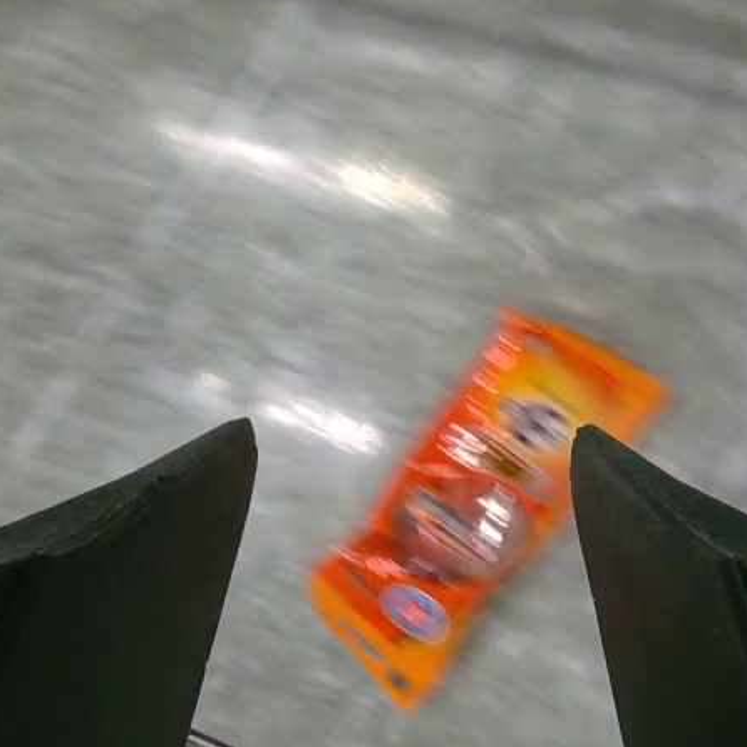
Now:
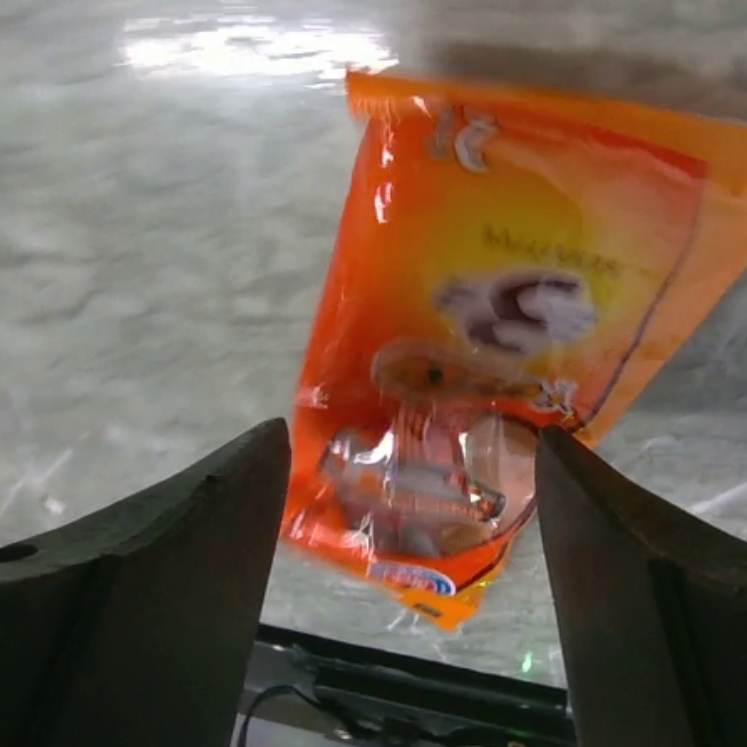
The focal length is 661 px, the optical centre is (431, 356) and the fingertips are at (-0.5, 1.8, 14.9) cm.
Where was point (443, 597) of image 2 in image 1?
[429, 644]
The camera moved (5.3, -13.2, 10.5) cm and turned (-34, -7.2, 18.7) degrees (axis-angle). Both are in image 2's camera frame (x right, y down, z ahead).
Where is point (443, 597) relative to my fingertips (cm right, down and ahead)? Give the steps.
Match in image 1: (429, 644)
Lens distortion: small
Without the rotation = (429, 644) rotated by (34, 7.2, -18.7) degrees = (536, 214)
Disparity in y = 214 - 597 = -383 px
Pixels from centre = 214 - 356 = -142 px
Depth = (focal length * move down - pixels from centre * move ahead) / disparity = (661 * (-13.2) - (-142) * 10.5) / (-383) = (-8725.2 - (-1491)) / (-383) = -7234.2 / (-383) = 18.9 cm
Right of the camera = (x - centre x) * depth / focal length = (443 - 431) * 18.9 / 661 = 0.3 cm
Down from the camera = (y - centre y) * depth / focal length = (597 - 356) * 18.9 / 661 = 6.9 cm
From the fingertips = (right, down, depth) - fingertips = (0.3, 6.9, 18.9) - (-0.5, 1.8, 14.9) = (0.8, 5.1, 4.0) cm
Between the fingers? no
